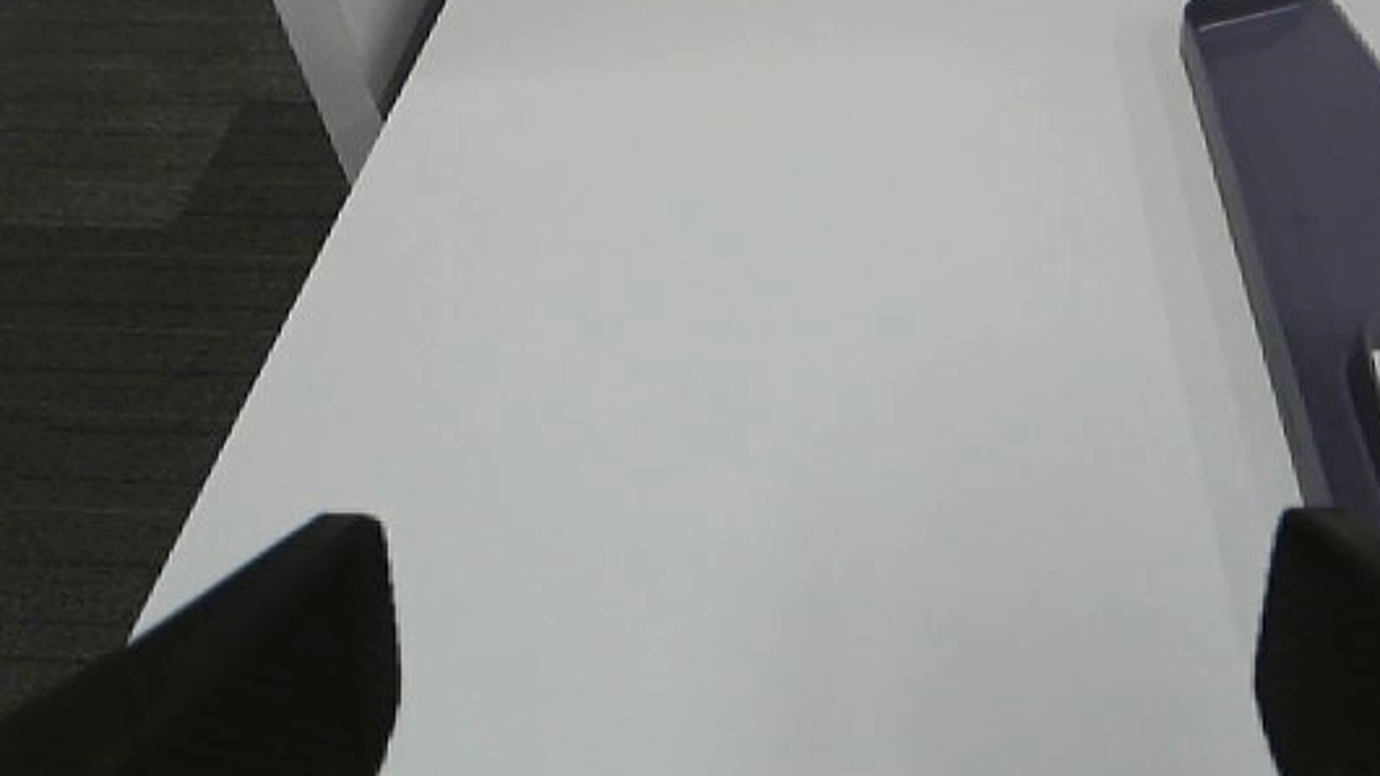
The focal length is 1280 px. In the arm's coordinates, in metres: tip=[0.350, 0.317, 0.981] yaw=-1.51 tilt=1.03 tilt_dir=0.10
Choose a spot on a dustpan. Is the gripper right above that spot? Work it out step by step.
Dustpan: at (1355, 217)
Where the gripper would land: below the picture
Offset right in the picture ≈ 0.199 m
Offset up in the picture ≈ 0.281 m
Picture right, in the arm's axes = (cos(yaw), sin(yaw)) = (cos(-1.51), sin(-1.51)) = (0.061, -0.998)
Picture up, in the arm's axes = (-sin(yaw), cos(yaw)) = (0.998, 0.061)
Move = offset right × picture right + offset up × picture up = 0.199 × (0.061, -0.998) + 0.281 × (0.998, 0.061) = (0.293, -0.181) m
New position = tip + move = (0.350, 0.317) + (0.293, -0.181) = (0.643, 0.136) m
Distance to move = √(0.293² + (-0.181)²) = 0.344 m
Lined up (within 0.02 m)? 0.344 ≥ 0.02, so no
